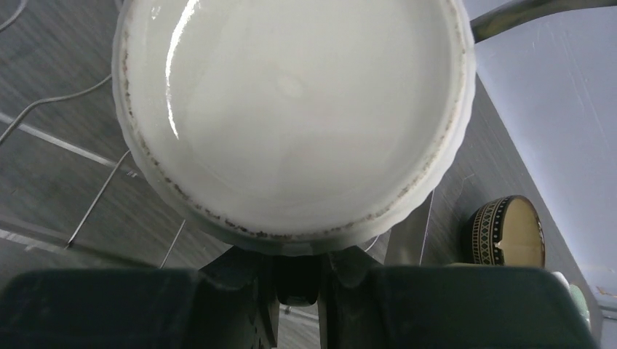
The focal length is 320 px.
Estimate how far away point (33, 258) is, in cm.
15.5
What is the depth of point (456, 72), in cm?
7.7
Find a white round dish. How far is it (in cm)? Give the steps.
Pixel: (294, 101)
Edge pixels: (121, 127), (465, 127)
Apparent size = 465 - 121 = 344 px
Real size ≈ 8.3 cm
Distance = focal length * real size / apparent size = 320 * 8.3 / 344 = 7.7 cm
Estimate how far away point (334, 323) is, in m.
0.082
